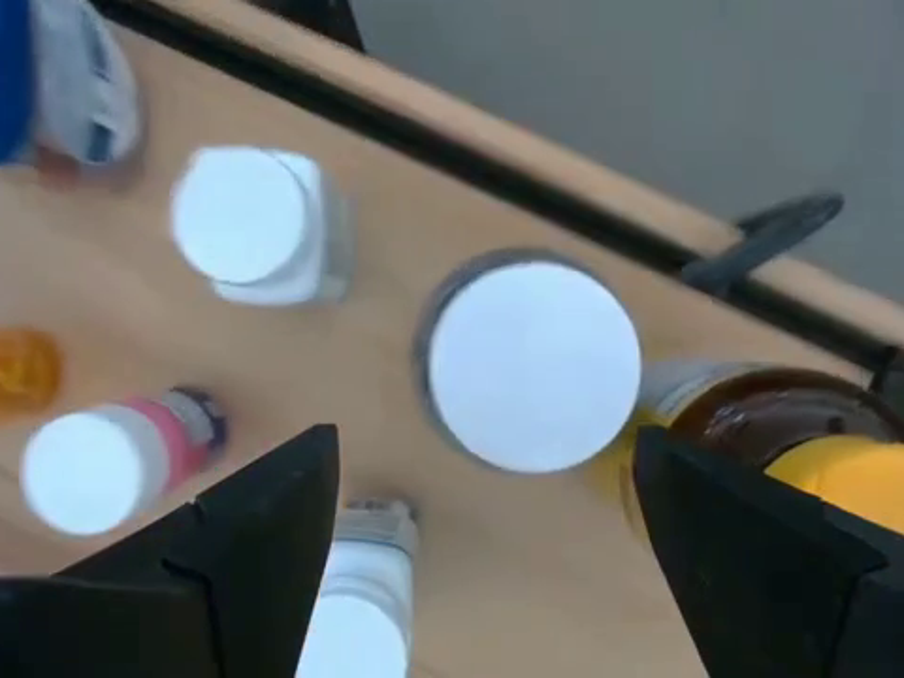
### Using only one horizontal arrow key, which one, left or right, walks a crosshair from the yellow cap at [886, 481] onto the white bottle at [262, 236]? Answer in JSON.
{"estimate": "left"}

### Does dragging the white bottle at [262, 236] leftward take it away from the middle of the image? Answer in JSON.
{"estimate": "yes"}

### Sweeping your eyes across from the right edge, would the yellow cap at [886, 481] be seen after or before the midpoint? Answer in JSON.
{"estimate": "before"}

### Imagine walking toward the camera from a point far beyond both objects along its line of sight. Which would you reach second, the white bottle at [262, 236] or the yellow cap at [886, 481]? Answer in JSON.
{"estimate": "the yellow cap"}

